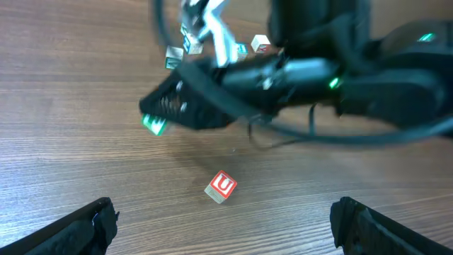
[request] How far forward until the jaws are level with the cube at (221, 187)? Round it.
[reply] Still 17cm.
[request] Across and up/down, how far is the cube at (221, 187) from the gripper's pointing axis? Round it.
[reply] The gripper should go 1cm to the left and 13cm down.
